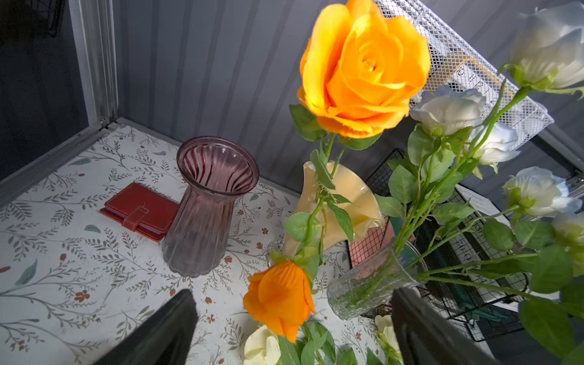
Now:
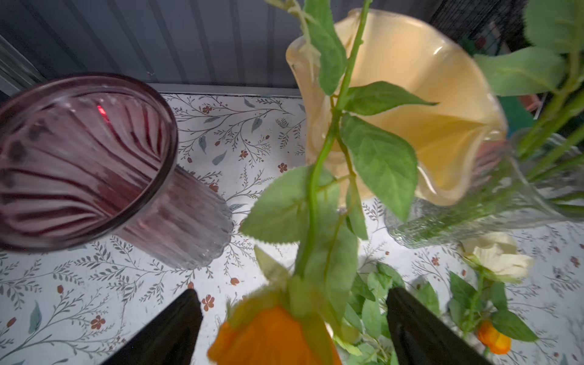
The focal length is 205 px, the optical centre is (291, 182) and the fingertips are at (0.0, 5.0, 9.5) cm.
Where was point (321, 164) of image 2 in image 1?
[315, 215]
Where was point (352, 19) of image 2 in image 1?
[331, 163]
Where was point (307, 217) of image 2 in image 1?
[306, 232]
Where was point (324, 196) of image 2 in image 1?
[314, 227]
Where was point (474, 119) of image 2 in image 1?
[372, 217]
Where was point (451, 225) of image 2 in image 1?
[368, 291]
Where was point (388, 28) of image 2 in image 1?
[344, 173]
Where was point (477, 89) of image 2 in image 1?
[374, 206]
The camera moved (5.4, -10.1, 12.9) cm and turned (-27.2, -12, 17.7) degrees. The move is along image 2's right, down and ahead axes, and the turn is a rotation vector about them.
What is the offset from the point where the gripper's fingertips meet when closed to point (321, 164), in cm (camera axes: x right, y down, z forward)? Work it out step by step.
Same point in image 1: (315, 215)
Lens distortion: small, but non-square pixels can throw off triangulation
Depth by eye ≈ 10.7 cm
Right of the camera = (x - centre x) · depth / focal length = (321 - 291) · 10.7 / 205 = 1.6 cm
Down from the camera = (y - centre y) · depth / focal length = (164 - 182) · 10.7 / 205 = -0.9 cm
From the fingertips = (right, down, depth) - fingertips = (1.6, -0.9, 10.7) - (0.0, 5.0, 9.5) = (1.6, -5.9, 1.2) cm
Between the fingers? no
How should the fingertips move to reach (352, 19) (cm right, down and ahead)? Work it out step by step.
Same point in image 1: (331, 163)
Lens distortion: small, but non-square pixels can throw off triangulation
Depth by eye ≈ 14.6 cm
Right of the camera ≈ 4.3 cm
Down from the camera ≈ -10.9 cm
From the fingertips = (right, down, depth) - fingertips = (4.3, -10.9, 14.6) - (0.0, 5.0, 9.5) = (4.3, -15.9, 5.1) cm
Between the fingers? no
